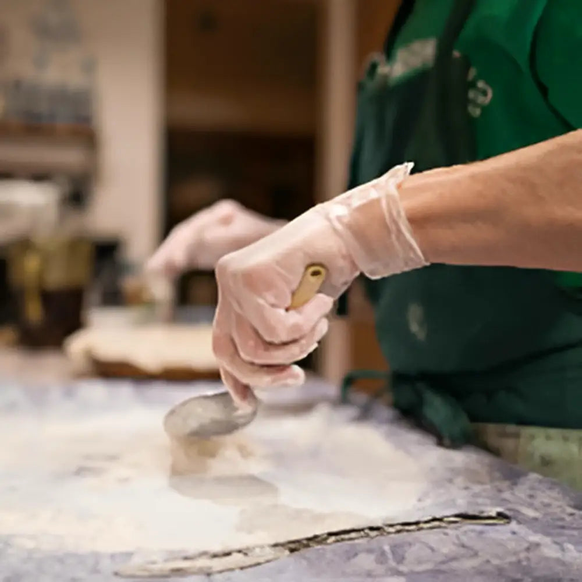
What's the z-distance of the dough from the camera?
Somewhere near 1430 millimetres.
